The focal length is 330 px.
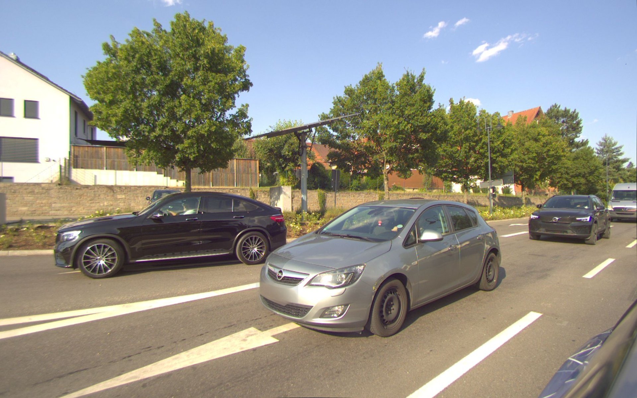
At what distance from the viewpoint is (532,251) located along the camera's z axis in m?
8.96

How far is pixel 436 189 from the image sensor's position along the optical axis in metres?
38.7

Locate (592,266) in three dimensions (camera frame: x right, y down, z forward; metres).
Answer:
(5.97, 1.47, 7.06)

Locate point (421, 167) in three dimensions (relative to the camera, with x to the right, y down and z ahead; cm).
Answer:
(572, -140, 1764)

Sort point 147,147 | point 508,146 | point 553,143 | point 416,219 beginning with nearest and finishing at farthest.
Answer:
point 416,219, point 147,147, point 508,146, point 553,143

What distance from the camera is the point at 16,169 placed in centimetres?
2510

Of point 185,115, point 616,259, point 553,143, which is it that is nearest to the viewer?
point 616,259

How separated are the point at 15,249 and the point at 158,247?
181 inches

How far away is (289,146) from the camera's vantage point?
94.6 feet

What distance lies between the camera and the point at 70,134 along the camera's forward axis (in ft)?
88.9

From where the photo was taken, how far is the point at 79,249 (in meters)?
5.80

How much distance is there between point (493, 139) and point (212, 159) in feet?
63.1

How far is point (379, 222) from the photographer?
5.62 m

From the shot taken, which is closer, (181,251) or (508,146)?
(181,251)

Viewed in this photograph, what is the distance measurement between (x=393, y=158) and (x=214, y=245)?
11341 mm

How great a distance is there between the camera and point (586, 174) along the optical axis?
118 ft

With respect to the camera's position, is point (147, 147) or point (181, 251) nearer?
point (181, 251)

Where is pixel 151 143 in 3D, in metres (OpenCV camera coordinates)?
(-6.25, -1.91, 12.62)

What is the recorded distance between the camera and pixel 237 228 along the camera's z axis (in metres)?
7.16

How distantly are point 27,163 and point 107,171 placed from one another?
6087 mm

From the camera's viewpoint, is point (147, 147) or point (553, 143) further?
point (553, 143)

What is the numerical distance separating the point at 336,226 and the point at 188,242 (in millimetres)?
3351

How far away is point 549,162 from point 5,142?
1767 inches
